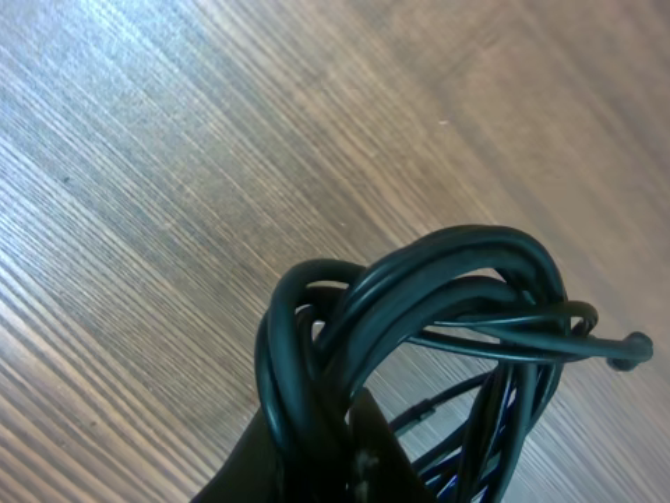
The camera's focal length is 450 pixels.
Q: Which is the more distant of point (x=598, y=418) and point (x=183, y=270)?
A: point (x=598, y=418)
Q: Tell me if point (x=186, y=24) is nearer to the camera than 33 cm.
A: yes
Q: How far is point (x=183, y=270) to point (x=598, y=418)?
A: approx. 21 cm
Q: From this vantage point, how far off is point (x=626, y=81)?
A: approx. 20 cm
Q: What's the camera's distance to point (x=257, y=419)?
A: approx. 8 cm
Q: Where along the depth axis is point (x=358, y=112), counting from the camera?
A: approx. 19 cm
Q: Is point (x=616, y=295) less than 10 cm away from where the picture was taken?
A: no
